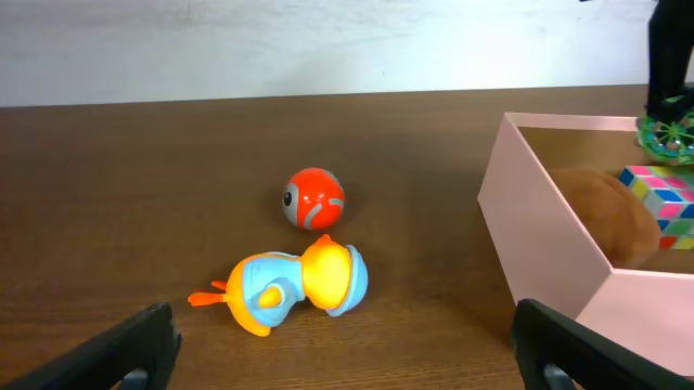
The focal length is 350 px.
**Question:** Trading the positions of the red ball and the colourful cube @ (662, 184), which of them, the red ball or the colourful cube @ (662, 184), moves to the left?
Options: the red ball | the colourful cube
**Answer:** the colourful cube

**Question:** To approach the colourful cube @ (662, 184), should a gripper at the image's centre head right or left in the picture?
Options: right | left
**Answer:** right

